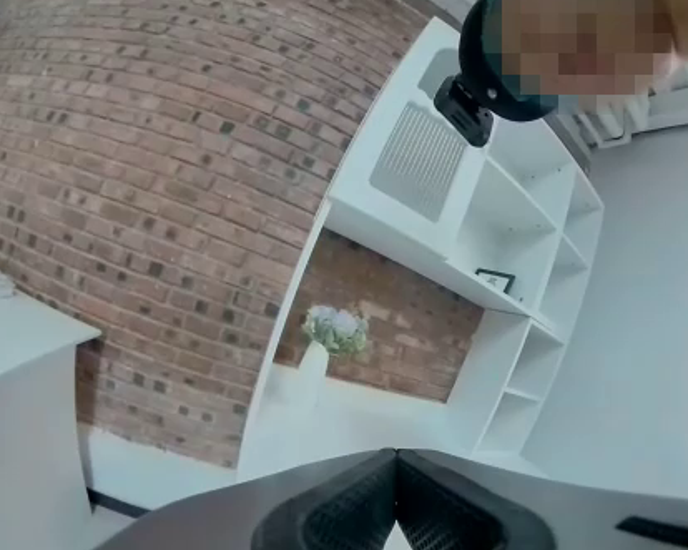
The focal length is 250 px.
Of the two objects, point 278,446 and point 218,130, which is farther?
point 218,130

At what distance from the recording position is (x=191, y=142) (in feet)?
2.321

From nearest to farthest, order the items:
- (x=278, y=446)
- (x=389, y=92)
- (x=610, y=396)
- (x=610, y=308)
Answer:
1. (x=278, y=446)
2. (x=389, y=92)
3. (x=610, y=396)
4. (x=610, y=308)

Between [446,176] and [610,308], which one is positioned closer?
[446,176]

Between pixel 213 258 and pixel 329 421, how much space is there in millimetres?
570

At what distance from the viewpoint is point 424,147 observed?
0.535 meters

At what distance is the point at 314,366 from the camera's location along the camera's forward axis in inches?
23.80

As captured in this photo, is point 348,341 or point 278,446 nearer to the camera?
point 278,446

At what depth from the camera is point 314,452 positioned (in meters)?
0.451

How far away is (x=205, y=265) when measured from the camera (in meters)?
0.726

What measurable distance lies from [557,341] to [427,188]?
763mm

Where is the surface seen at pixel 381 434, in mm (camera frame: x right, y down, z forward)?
(92, 443, 602)

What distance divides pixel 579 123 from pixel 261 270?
2032mm

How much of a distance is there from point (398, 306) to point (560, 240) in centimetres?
64.0

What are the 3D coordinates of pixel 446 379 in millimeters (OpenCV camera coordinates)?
(415, 427, 907)

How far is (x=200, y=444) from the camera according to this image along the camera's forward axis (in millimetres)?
703

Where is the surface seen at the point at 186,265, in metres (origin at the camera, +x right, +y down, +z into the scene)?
(-0.463, -0.042, 0.714)

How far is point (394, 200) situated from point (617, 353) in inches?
46.58

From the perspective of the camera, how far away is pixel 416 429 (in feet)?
2.239

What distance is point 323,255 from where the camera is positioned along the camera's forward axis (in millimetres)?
793

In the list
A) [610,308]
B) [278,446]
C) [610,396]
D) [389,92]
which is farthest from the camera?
[610,308]

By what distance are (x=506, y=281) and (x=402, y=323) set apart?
1.293ft

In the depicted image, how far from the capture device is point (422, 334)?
2.884 feet
